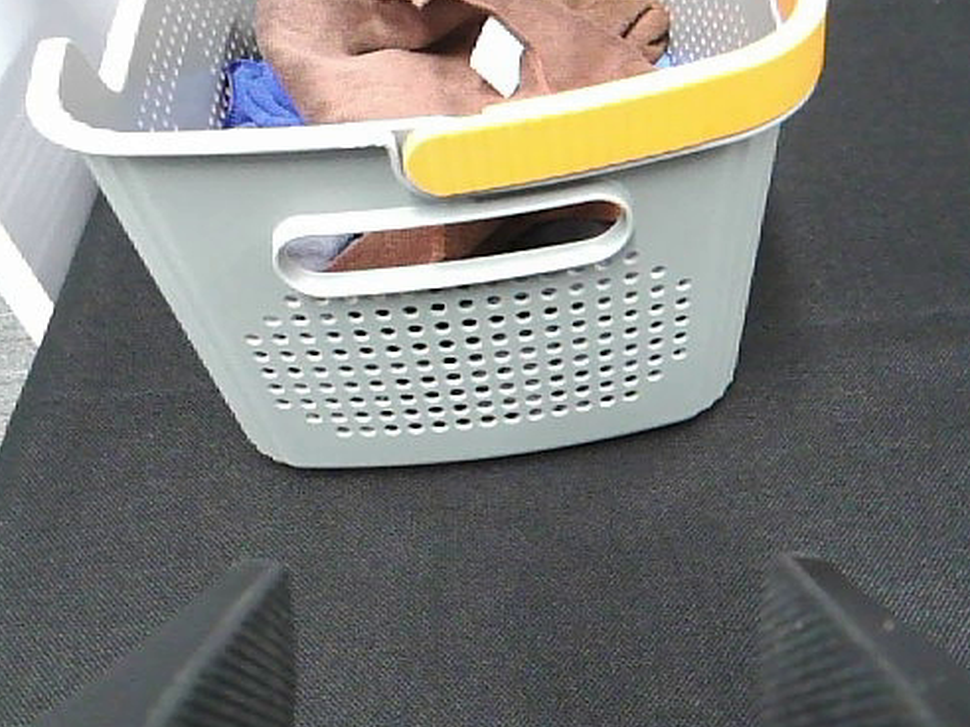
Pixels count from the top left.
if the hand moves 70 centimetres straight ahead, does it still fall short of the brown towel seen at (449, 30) Nope
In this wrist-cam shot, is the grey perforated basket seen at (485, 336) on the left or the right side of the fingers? left
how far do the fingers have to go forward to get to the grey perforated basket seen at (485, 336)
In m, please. 0.25
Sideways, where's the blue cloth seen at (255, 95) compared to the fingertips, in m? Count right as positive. -0.13
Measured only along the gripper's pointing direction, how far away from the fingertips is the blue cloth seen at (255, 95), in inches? 17
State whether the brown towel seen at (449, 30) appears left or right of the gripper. left
